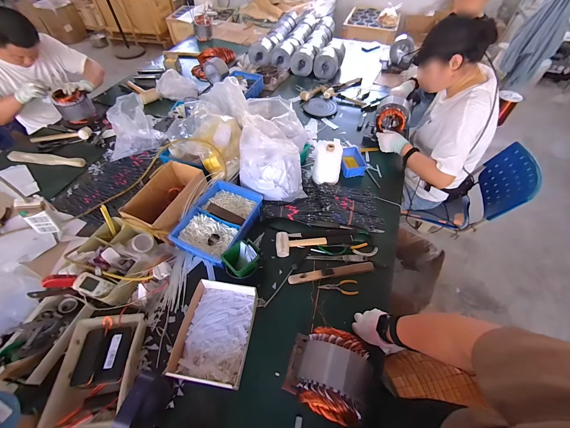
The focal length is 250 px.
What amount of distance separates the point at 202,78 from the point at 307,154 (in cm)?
99.7

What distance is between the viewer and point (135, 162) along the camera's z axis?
3.694 ft

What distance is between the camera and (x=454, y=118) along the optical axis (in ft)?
3.262

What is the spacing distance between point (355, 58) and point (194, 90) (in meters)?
1.270

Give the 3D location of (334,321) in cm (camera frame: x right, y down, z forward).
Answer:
(14.3, 30.8, 71.7)

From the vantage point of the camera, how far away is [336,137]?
1264 mm

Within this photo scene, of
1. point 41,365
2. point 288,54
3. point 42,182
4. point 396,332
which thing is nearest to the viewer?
point 396,332

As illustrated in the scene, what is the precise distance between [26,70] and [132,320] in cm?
155.5

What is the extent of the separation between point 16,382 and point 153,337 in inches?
11.55

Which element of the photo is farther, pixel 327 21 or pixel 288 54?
pixel 327 21

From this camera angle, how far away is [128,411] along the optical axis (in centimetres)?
52.3

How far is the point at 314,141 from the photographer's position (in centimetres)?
125.2

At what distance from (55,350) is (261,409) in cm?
55.8

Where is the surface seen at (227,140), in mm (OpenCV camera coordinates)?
(-226, -289, 987)

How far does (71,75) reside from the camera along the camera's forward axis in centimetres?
147.8

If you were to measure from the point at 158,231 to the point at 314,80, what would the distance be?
1418 millimetres

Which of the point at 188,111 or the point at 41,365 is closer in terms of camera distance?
the point at 41,365

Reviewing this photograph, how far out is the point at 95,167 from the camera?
1.103 meters

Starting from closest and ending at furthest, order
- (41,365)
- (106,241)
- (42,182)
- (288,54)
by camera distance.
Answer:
(41,365)
(106,241)
(42,182)
(288,54)

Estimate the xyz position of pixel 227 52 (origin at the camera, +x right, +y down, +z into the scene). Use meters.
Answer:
(-0.420, -1.169, 1.811)

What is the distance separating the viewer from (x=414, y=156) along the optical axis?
104.2 centimetres

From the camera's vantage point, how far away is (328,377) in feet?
1.626

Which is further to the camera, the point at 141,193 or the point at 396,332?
the point at 141,193
